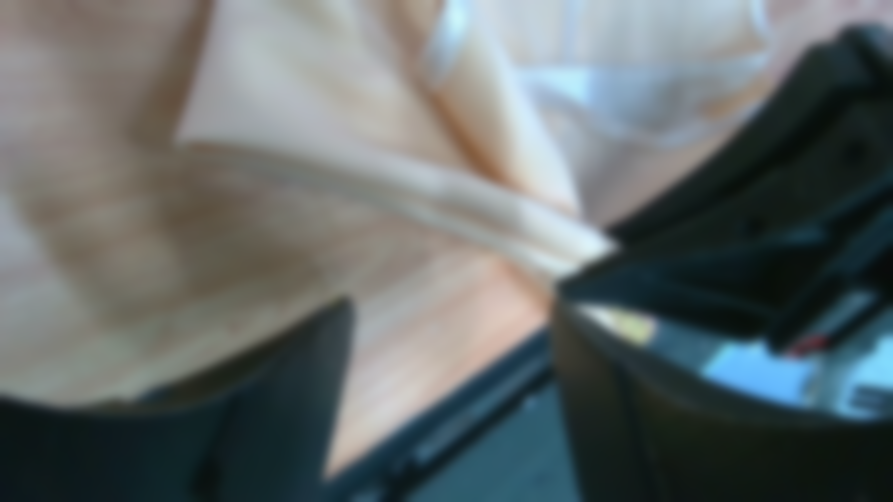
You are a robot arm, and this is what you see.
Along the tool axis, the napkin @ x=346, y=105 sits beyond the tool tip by 4.5 centimetres.
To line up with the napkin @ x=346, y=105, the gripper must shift left.
